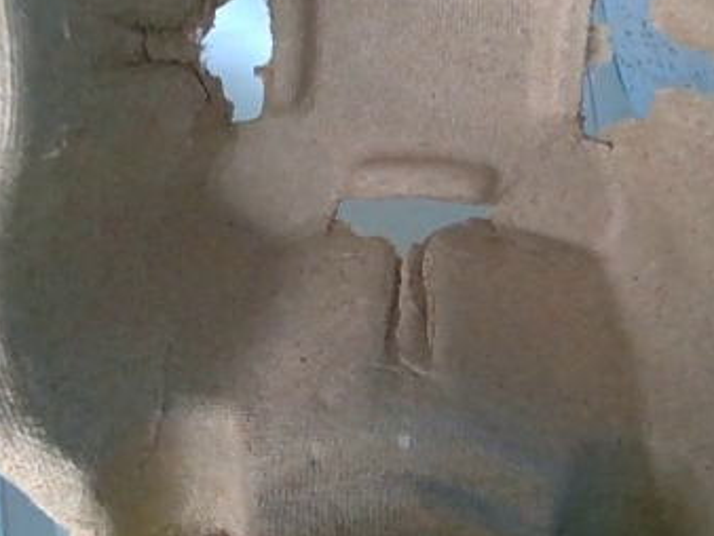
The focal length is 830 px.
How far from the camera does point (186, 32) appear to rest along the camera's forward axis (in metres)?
0.10

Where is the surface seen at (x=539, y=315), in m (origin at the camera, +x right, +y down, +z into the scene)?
(0.022, 0.006, 0.097)

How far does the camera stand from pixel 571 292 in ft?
0.33

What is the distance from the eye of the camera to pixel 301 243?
0.11 metres

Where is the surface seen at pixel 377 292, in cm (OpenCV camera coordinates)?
(0.2, 0.3, 9.9)

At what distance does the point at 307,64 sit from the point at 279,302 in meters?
0.03

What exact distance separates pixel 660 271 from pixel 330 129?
1.81 inches

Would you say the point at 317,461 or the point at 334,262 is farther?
the point at 334,262

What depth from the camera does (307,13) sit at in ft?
0.35

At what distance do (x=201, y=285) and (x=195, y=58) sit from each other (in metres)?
0.03

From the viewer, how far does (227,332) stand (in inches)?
3.79

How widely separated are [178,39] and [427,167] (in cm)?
3.7

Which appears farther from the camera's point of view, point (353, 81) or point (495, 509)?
point (353, 81)

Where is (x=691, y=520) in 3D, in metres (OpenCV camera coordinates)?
(0.035, 0.026, 0.084)

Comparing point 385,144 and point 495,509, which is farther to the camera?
point 385,144

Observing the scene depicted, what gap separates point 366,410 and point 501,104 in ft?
0.16

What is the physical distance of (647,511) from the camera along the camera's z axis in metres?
0.09

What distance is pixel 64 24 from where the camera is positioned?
0.247 feet

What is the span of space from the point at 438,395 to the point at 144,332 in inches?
1.30

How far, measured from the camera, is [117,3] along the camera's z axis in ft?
0.27

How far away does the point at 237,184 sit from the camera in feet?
0.36
